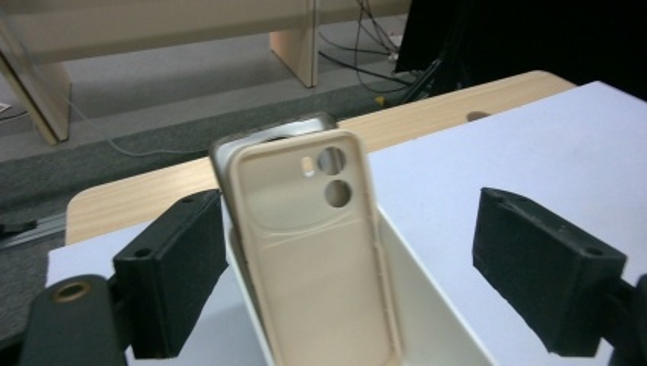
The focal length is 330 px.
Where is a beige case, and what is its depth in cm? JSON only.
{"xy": [299, 180], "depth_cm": 19.9}
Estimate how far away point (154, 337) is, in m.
0.07
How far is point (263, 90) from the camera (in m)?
1.83
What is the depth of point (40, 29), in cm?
122.5
